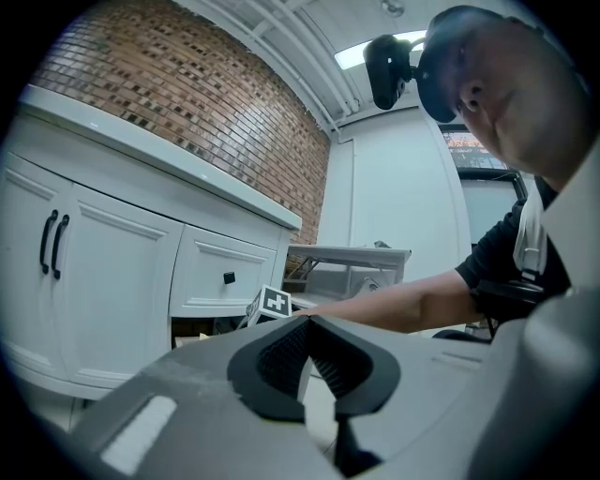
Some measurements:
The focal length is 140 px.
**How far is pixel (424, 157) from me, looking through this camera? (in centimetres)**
97.3

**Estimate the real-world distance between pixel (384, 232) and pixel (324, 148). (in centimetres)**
122.8

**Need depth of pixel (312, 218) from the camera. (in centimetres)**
138.1

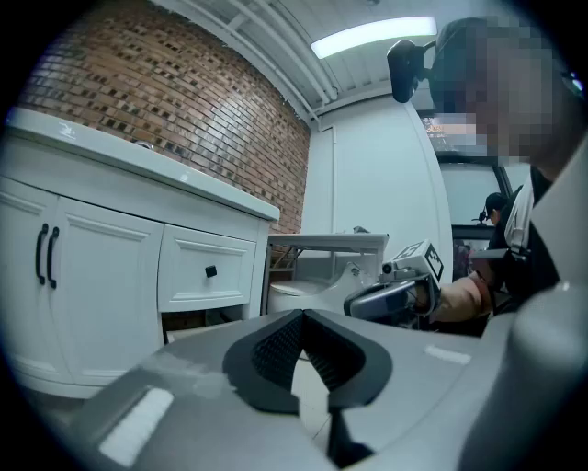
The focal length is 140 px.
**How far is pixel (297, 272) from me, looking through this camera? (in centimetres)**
133.4

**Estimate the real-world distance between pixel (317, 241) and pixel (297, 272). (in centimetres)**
70.4

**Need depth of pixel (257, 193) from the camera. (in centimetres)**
101.9

